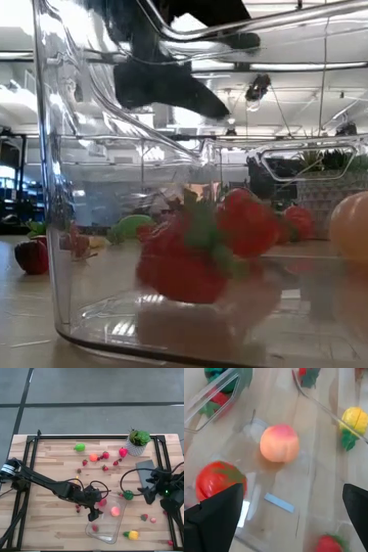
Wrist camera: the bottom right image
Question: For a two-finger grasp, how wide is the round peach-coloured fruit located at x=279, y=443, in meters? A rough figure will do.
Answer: 0.05 meters

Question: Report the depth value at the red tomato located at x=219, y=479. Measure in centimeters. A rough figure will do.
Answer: 17 centimeters

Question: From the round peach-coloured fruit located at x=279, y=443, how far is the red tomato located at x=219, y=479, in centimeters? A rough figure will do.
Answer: 8 centimeters

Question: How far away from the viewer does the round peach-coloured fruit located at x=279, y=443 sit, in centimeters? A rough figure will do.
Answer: 21 centimeters

